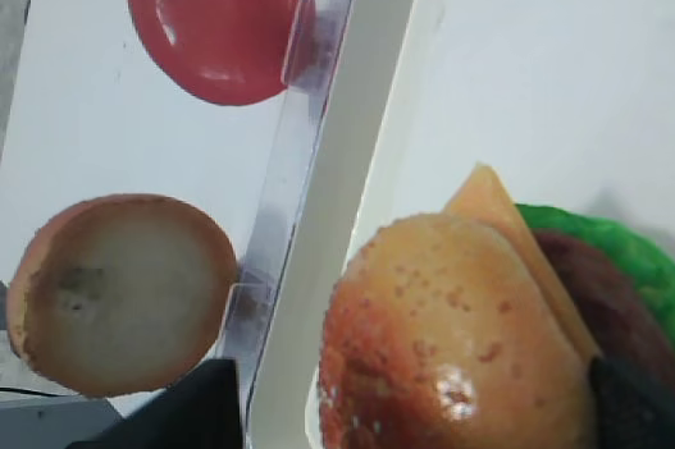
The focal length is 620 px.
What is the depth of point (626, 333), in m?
0.14
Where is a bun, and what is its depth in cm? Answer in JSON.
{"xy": [121, 285], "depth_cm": 27.2}
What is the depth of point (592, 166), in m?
0.20
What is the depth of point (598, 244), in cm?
17.3
